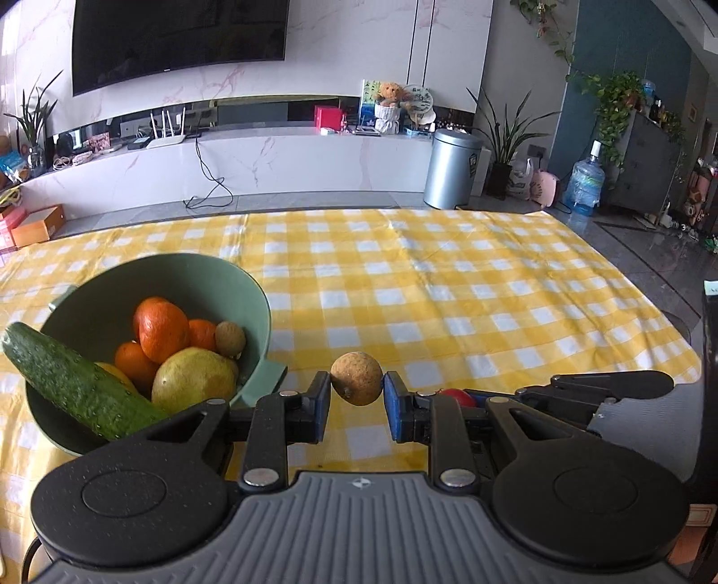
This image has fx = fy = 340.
Q: What is the distance between the camera and the green bowl near <265, 315>? In mm, please.
A: I'd estimate 217 mm.
Q: Which is the far one, the surface at <208, 116> or the oranges near <163, 328>?
A: The surface at <208, 116> sits farther back.
Q: How much distance separates the camera from the small brown fruit near <357, 378>? In mm, please.
A: Looks like 147 mm.
Q: What's the depth of the surface at <602, 187> in this frame? In mm, please.
A: I'd estimate 2054 mm.
Q: Estimate how far from the lens the surface at <261, 333> is. In mm, please.
A: About 224 mm from the camera.
Q: What is the distance between the camera and the surface at <276, 347>? In mm, please.
A: It's roughly 298 mm from the lens.
Q: Which is closer to the camera if you compare the surface at <390, 551> and the surface at <405, 120>?
A: The surface at <390, 551> is closest.
